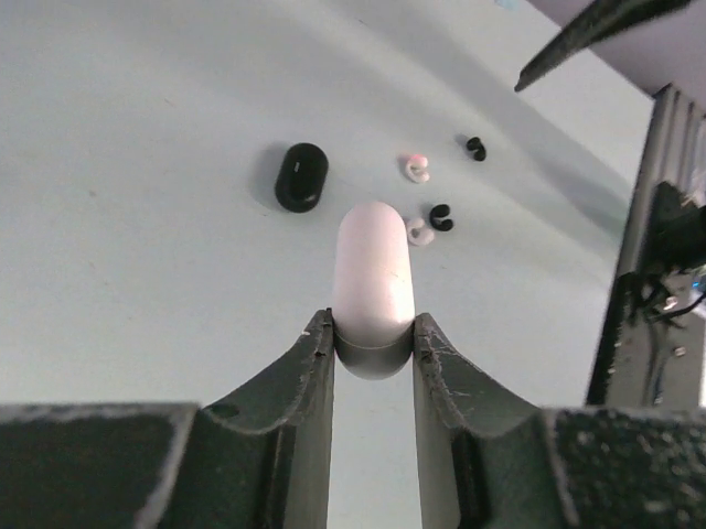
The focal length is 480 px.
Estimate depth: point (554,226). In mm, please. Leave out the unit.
511
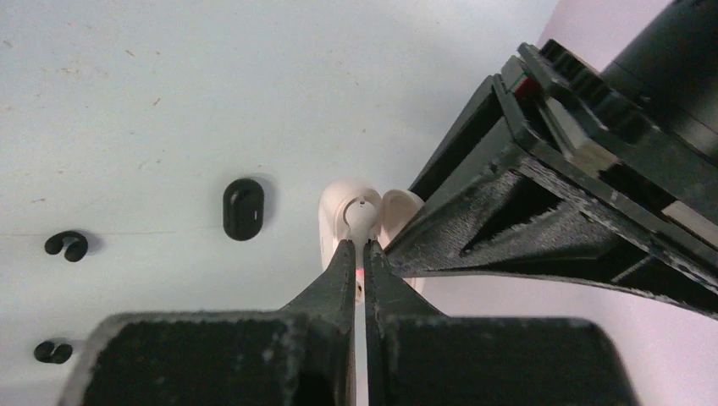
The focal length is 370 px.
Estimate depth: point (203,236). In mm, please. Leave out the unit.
359
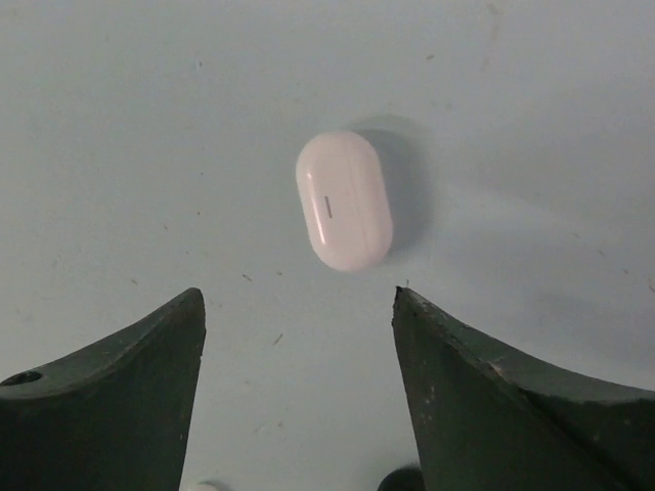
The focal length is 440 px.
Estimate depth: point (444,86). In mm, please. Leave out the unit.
215
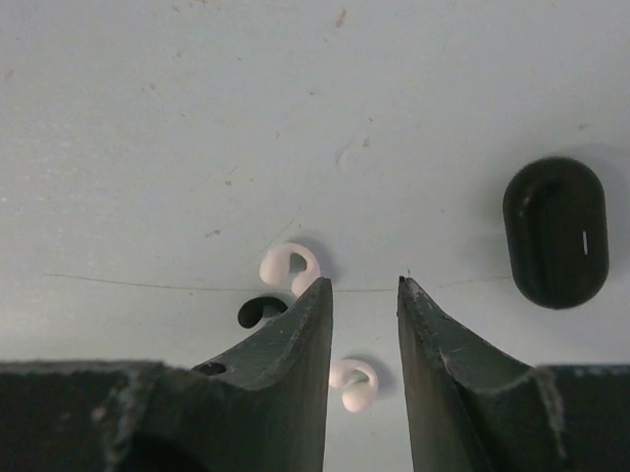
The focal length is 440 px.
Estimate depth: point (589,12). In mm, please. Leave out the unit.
155
